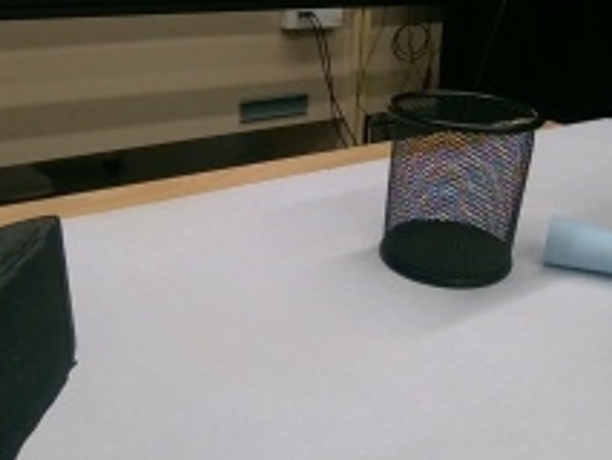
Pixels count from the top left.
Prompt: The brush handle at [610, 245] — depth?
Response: ~14.9 inches

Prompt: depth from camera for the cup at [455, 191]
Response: ~13.7 inches

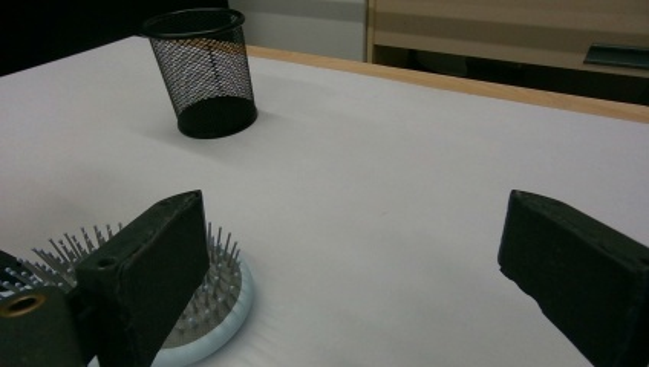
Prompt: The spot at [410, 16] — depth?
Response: ~51.7 inches

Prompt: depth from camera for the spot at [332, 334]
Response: ~6.4 inches

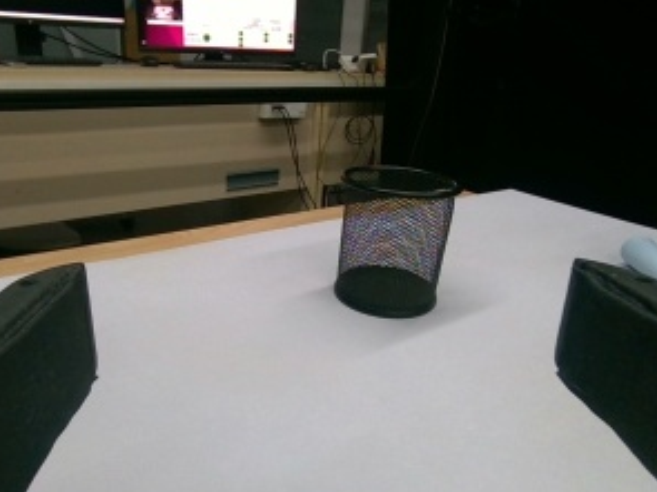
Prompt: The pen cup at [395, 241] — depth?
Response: ~14.0 inches

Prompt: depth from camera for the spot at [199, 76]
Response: ~56.2 inches

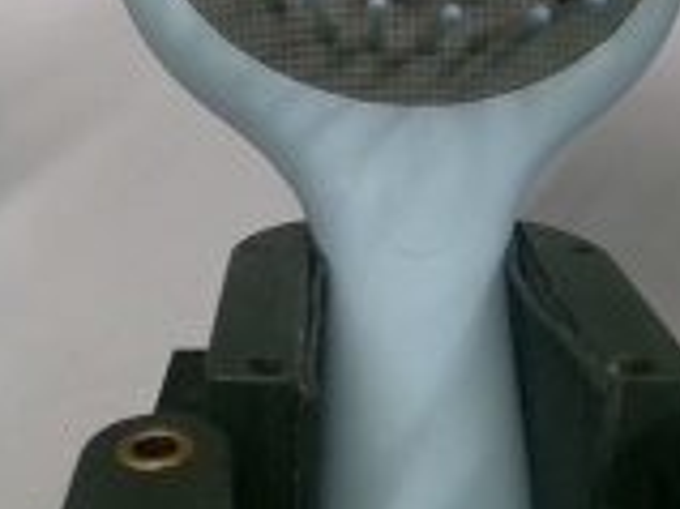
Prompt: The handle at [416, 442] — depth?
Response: ~3.3 inches

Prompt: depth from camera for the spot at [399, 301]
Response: ~3.4 inches

